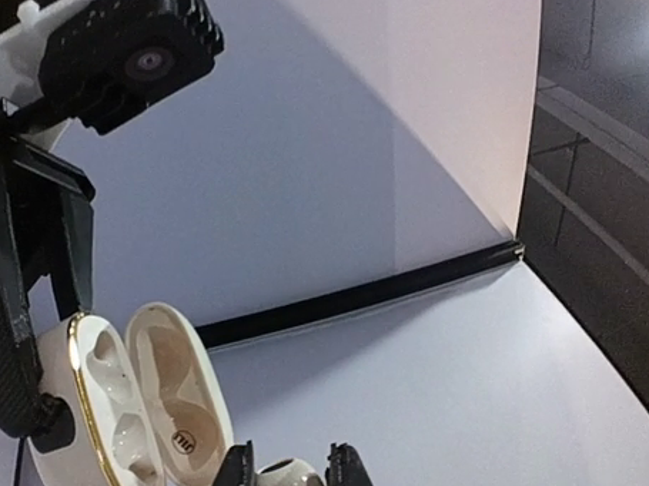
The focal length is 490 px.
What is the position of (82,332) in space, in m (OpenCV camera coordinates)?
(-0.059, 0.023, 0.108)

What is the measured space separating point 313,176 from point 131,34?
0.586 meters

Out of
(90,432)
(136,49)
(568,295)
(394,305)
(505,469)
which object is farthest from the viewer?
(568,295)

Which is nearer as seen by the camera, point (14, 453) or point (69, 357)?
point (69, 357)

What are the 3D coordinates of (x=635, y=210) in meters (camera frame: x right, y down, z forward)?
(2.093, -0.194, 2.829)

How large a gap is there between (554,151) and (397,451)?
341.5 cm

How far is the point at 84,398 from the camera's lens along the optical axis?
9.8cm

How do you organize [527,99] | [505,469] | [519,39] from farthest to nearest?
[527,99], [519,39], [505,469]

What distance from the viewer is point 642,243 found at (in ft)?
9.333

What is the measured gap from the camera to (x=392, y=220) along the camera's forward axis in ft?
2.622

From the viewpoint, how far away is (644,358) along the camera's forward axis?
292.4 cm

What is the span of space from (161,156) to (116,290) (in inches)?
9.49

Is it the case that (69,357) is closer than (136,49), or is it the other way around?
(69,357)

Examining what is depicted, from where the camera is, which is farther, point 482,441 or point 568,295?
point 568,295

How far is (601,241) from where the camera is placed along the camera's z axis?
3244 mm

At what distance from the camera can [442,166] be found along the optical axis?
0.766 metres

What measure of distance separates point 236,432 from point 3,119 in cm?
62.7

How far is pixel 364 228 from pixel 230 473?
72.0 centimetres

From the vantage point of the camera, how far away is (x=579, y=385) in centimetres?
65.4

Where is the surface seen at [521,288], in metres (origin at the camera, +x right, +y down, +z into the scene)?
(0.363, 0.086, 0.850)

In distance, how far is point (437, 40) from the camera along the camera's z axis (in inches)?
25.00

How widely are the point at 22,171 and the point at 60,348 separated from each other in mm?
70

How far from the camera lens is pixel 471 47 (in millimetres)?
656
